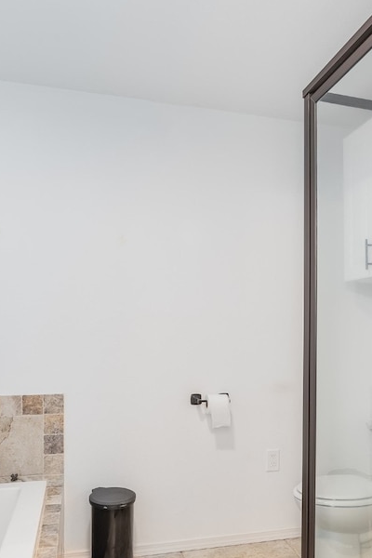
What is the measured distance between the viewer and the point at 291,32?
213 cm

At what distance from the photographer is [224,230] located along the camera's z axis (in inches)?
114

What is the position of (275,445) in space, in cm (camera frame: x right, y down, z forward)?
(51, 94, 289)

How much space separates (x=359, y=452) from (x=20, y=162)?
206 cm

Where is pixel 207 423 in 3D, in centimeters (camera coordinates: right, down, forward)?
(12, 79, 280)

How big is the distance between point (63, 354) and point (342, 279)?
151 cm

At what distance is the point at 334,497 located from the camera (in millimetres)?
1716

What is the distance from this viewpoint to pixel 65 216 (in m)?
2.69

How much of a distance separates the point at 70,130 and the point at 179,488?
6.42ft

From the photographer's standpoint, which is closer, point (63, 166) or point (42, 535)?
point (42, 535)

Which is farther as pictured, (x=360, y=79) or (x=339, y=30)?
(x=339, y=30)

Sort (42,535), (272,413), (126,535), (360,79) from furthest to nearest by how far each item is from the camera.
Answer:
(272,413) → (126,535) → (42,535) → (360,79)

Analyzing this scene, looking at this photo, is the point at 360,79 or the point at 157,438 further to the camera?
the point at 157,438

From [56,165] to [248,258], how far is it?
1.14 metres

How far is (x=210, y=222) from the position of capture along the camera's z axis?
2880 mm

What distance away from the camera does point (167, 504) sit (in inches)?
107

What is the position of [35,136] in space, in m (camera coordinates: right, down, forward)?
(-0.75, -0.72, 2.67)

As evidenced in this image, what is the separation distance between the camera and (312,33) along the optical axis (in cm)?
214

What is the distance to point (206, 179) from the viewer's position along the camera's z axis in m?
2.89

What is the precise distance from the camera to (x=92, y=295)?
106 inches

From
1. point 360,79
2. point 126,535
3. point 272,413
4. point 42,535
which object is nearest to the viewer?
point 360,79

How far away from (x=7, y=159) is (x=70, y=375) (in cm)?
112

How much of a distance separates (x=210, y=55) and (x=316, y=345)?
54.2 inches
